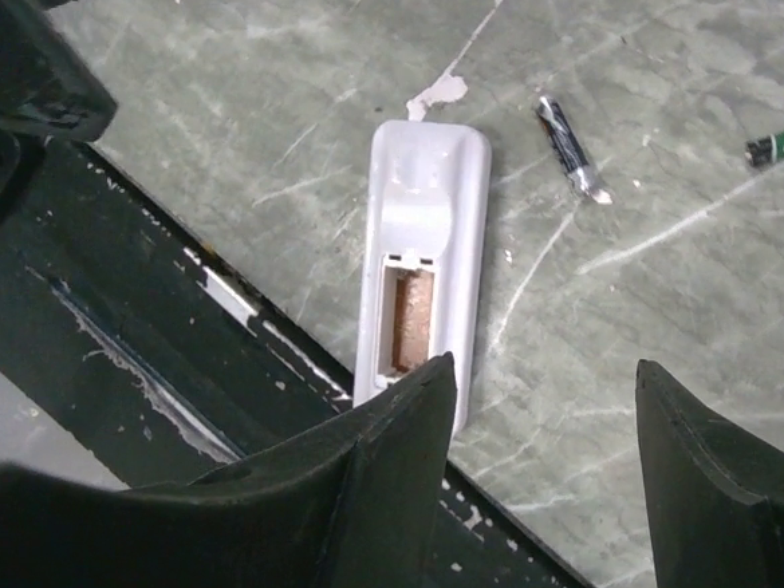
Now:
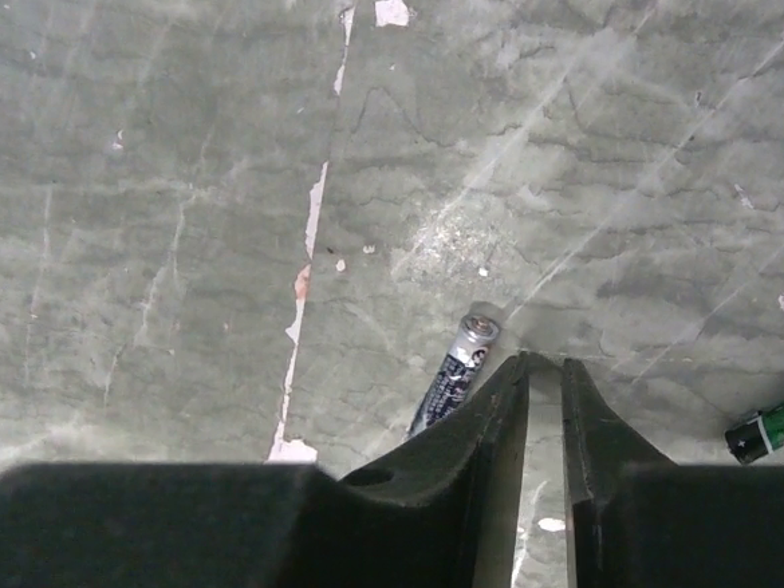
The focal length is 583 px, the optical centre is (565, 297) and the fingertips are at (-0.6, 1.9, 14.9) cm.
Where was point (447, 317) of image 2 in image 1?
[600, 15]
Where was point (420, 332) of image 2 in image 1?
[579, 21]
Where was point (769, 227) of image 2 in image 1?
out of view
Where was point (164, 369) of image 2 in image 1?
out of view
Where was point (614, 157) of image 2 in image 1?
out of view
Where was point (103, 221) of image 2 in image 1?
out of view
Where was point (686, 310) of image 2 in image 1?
[747, 52]
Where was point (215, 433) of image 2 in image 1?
[406, 56]
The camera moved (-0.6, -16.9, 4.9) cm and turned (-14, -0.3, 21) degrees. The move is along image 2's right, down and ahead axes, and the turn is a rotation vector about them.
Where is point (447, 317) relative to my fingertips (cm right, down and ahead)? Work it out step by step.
Match in image 1: (600, 15)
Lens distortion: small
Corrected for the turn = (600, 15) rotated by (14, 0.3, -21) degrees = (459, -178)
Disparity in y = -178 - 317 = -495 px
Pixels from centre = -178 - 297 = -475 px
Depth = (focal length * move down - pixels from centre * move ahead) / disparity = (583 * (-16.9) - (-475) * 4.9) / (-495) = (-9852.7 - (-2327.5)) / (-495) = -7525.2 / (-495) = 15.2 cm
Right of the camera = (x - centre x) * depth / focal length = (447 - 565) * 15.2 / 583 = -3.1 cm
Down from the camera = (y - centre y) * depth / focal length = (317 - 297) * 15.2 / 583 = 0.5 cm
Offset = (right, down, depth) - fingertips = (-3.1, 0.5, 15.2) - (-0.6, 1.9, 14.9) = (-2.5, -1.4, 0.3) cm
Would closing now pinch that exact spot? maybe
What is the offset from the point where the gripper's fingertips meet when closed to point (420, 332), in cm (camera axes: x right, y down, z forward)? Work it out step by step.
Match in image 1: (579, 21)
Lens distortion: small
Corrected for the turn = (579, 21) rotated by (14, 0.3, -21) degrees = (439, -161)
Disparity in y = -161 - 332 = -493 px
Pixels from centre = -161 - 297 = -458 px
Depth = (focal length * move down - pixels from centre * move ahead) / disparity = (583 * (-16.9) - (-458) * 4.9) / (-493) = (-9852.7 - (-2244.2)) / (-493) = -7608.5 / (-493) = 15.4 cm
Right of the camera = (x - centre x) * depth / focal length = (420 - 565) * 15.4 / 583 = -3.8 cm
Down from the camera = (y - centre y) * depth / focal length = (332 - 297) * 15.4 / 583 = 0.9 cm
Offset = (right, down, depth) - fingertips = (-3.8, 0.9, 15.4) - (-0.6, 1.9, 14.9) = (-3.2, -1.0, 0.5) cm
Would closing now pinch that exact spot? maybe
